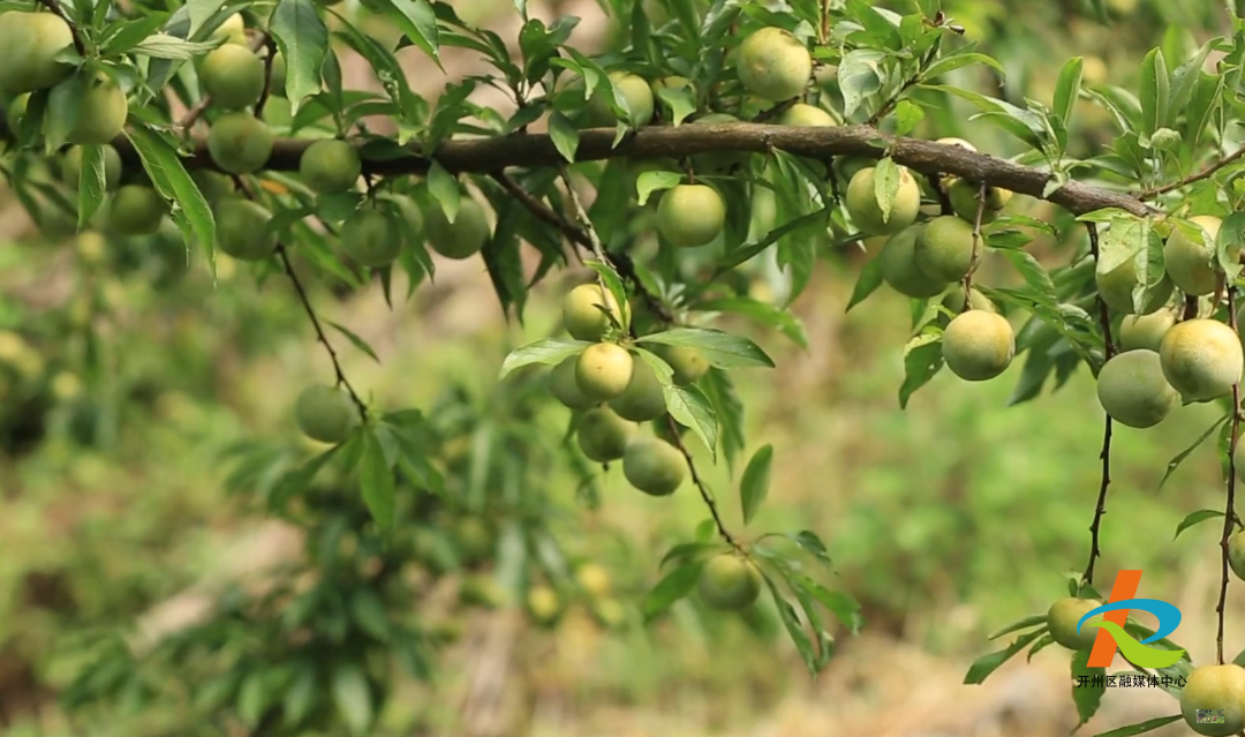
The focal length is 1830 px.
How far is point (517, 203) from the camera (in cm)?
111.6
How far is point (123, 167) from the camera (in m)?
1.087
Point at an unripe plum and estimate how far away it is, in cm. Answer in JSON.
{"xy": [1136, 389], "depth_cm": 88.5}
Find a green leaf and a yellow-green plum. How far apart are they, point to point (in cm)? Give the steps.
Green leaf: pixel (175, 186), depth ≈ 91.0 cm
Yellow-green plum: pixel (1193, 257), depth ≈ 85.1 cm
Gap across the image ≈ 48.9 cm
Depth gap = 91.0 − 85.1 = 5.9 cm
Straight-line distance = √(gap across the image² + depth gap²) = √(48.9² + 5.9²) = 49.3 cm
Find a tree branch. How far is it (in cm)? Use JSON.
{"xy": [718, 138], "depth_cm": 98.0}
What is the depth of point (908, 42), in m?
0.925
